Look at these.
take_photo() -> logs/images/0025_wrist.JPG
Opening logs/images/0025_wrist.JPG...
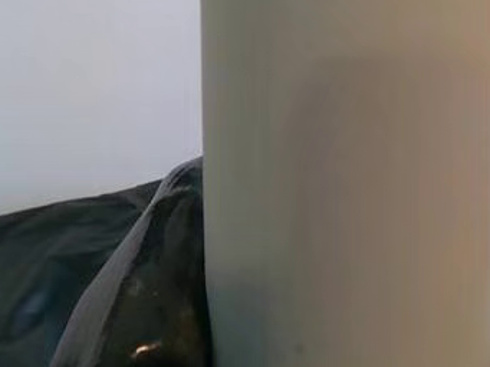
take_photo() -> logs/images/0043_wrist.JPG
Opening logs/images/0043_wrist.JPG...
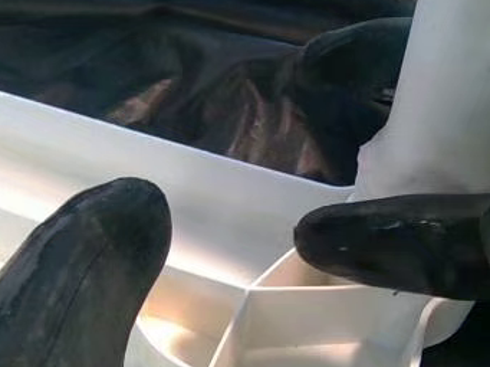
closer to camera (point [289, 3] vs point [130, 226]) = point [130, 226]
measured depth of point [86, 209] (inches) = 3.2
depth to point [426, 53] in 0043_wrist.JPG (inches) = 5.4
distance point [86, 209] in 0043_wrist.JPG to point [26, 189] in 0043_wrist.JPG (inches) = 5.6
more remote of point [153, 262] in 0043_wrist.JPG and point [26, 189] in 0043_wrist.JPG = point [26, 189] in 0043_wrist.JPG
